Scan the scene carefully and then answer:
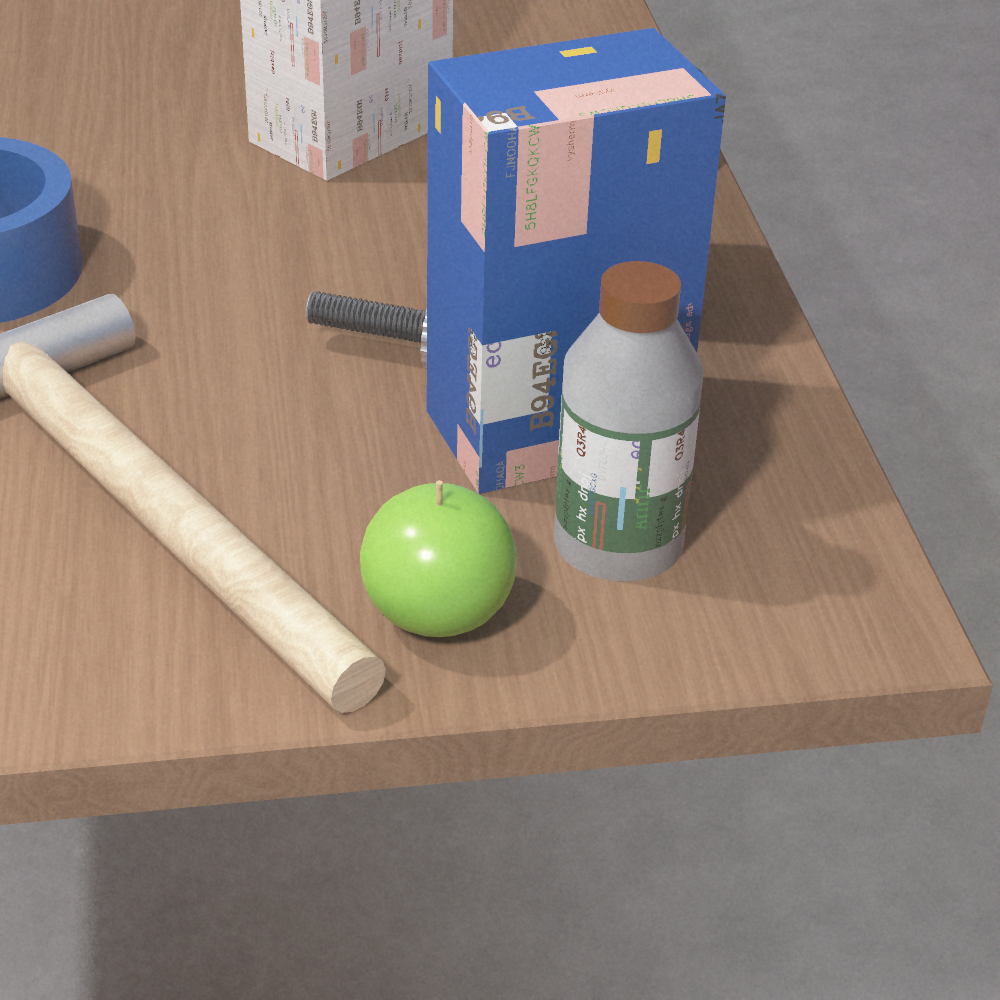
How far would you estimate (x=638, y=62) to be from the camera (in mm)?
744

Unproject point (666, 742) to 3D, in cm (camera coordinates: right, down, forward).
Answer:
(6.3, 9.2, 71.4)

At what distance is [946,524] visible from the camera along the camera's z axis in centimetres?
184.8

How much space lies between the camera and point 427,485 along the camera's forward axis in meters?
0.72

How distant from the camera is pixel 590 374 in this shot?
711 mm

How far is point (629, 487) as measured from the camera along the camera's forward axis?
73.0cm

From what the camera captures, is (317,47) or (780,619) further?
(317,47)

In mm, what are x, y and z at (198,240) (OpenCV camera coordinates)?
(-154, -133, 959)

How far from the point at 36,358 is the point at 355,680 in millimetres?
243

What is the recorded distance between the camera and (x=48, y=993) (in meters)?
1.39

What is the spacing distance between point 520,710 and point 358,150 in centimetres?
42.4

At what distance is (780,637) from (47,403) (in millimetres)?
328

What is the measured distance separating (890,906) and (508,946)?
0.30 metres

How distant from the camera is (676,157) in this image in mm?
734

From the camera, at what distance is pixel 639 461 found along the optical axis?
0.72 metres

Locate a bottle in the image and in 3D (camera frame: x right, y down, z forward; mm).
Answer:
(628, 430), at (49, -26, 713)

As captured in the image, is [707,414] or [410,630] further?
[707,414]

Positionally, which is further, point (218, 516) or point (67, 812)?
point (218, 516)
